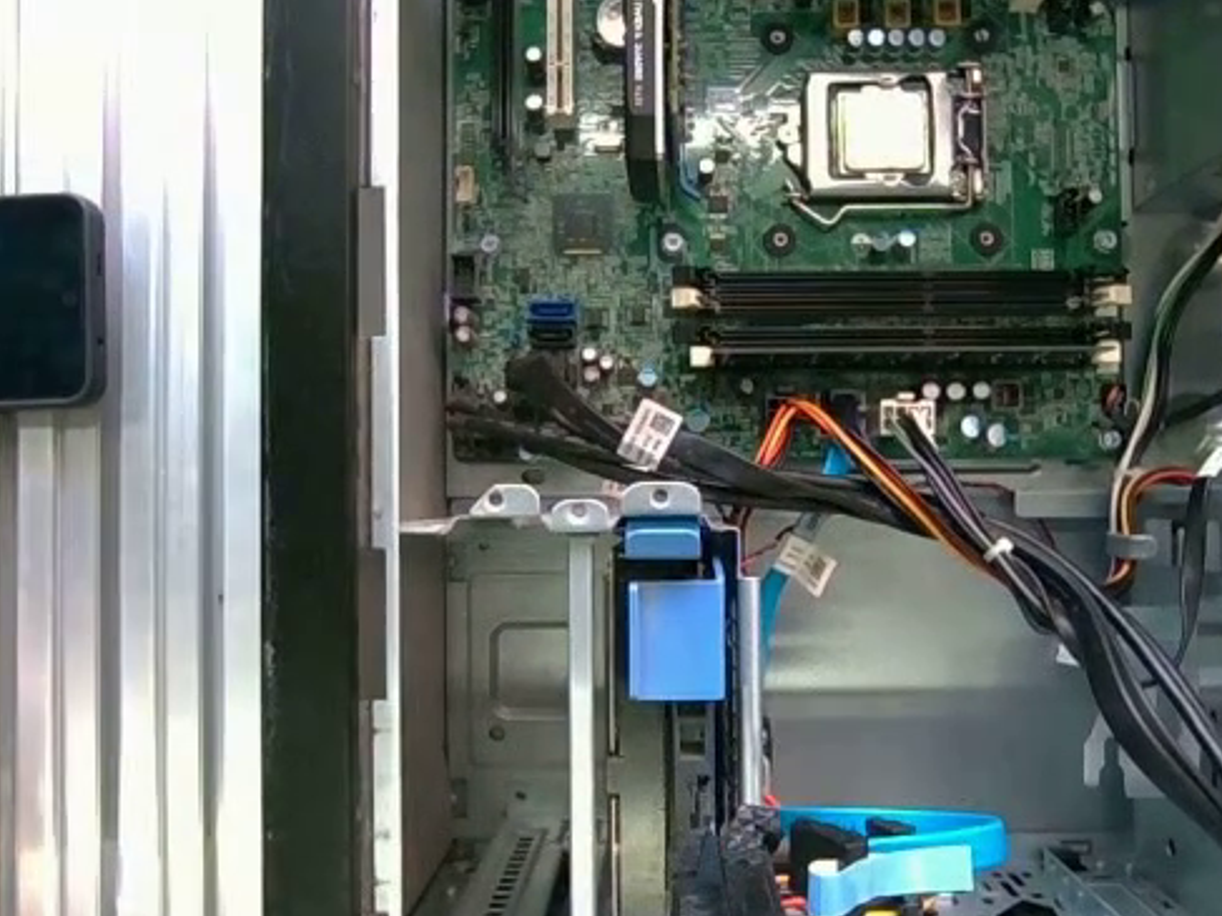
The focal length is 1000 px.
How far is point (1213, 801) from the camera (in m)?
0.24
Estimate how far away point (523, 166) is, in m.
0.36
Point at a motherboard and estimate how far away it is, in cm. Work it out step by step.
Pixel: (786, 121)
Edges: (452, 166), (1117, 166)
Size in the image = 1117 - 452 = 665 px
Physical size ≈ 24.2 cm
Depth = focal length × physical size / size in the image = 1000 × 24.2 / 665 = 36.4 cm
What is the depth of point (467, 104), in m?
0.36
